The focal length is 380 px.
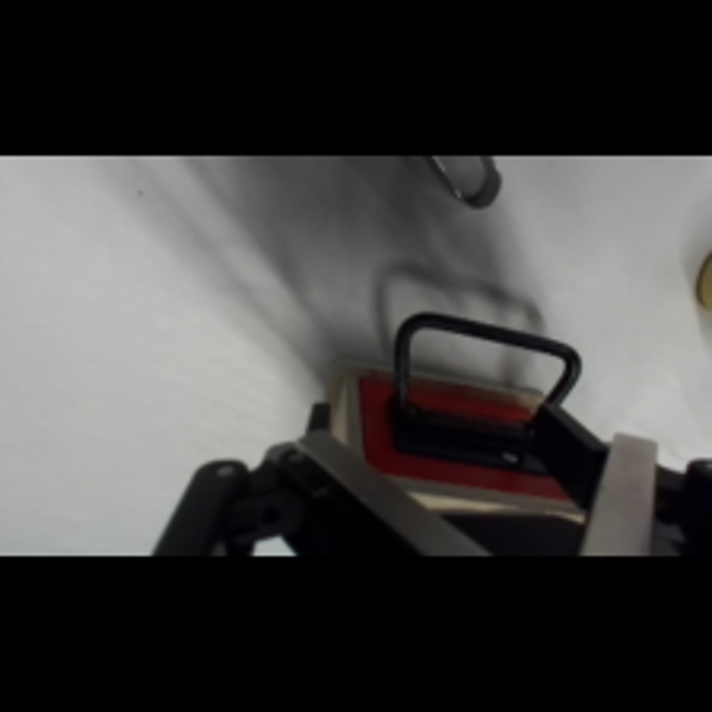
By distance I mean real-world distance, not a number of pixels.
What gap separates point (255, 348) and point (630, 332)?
0.822 feet

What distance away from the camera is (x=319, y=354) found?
0.847ft

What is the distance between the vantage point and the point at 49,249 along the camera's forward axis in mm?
222

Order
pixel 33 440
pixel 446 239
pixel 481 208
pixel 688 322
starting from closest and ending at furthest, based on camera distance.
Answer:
1. pixel 481 208
2. pixel 446 239
3. pixel 688 322
4. pixel 33 440

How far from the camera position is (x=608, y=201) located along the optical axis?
22.0cm

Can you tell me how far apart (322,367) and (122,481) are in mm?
191

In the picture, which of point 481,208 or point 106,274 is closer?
point 481,208

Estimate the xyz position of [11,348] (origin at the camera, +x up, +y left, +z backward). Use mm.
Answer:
(8, 224, -249)

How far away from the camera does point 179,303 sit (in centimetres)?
23.9

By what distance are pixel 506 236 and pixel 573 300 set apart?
6.4 centimetres

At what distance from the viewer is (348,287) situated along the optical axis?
238 mm

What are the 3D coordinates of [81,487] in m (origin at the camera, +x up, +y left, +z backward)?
(-0.102, 0.220, -0.306)

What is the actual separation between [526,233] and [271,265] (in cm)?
15.2

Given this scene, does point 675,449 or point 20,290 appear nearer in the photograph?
point 20,290

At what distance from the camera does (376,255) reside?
0.754ft

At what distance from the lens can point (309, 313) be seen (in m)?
0.245

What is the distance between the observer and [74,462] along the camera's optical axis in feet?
0.966

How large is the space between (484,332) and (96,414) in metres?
0.269

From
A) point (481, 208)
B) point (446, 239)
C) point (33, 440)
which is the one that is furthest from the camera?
point (33, 440)

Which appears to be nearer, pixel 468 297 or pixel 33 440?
pixel 468 297

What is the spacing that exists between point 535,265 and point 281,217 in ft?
0.508

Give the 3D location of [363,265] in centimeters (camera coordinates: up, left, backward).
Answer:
(5.8, -0.4, -23.2)

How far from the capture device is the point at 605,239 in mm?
229
